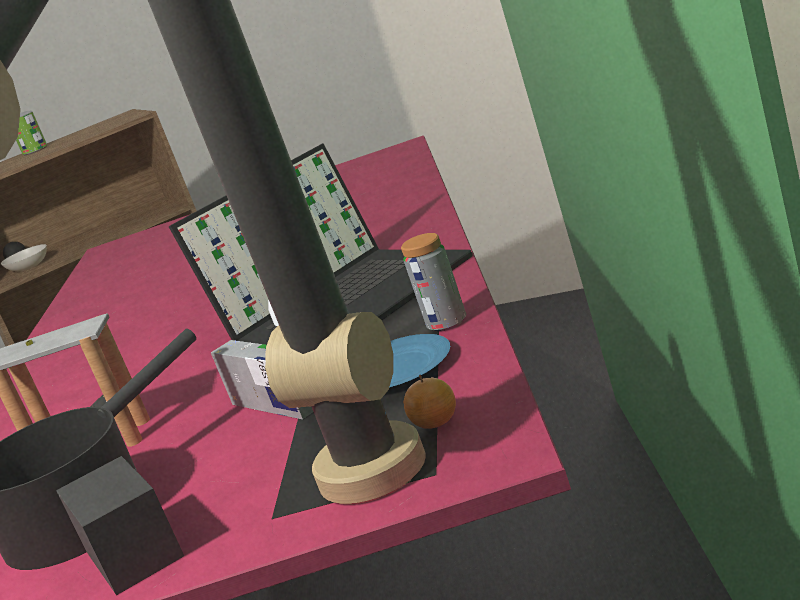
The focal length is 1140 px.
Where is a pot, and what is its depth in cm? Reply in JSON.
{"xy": [50, 446], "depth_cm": 154.0}
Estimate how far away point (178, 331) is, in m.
2.076
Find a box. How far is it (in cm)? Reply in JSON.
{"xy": [120, 524], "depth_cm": 125.9}
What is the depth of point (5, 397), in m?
1.617
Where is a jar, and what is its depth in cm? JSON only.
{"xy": [433, 282], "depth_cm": 163.5}
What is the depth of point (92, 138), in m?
3.110
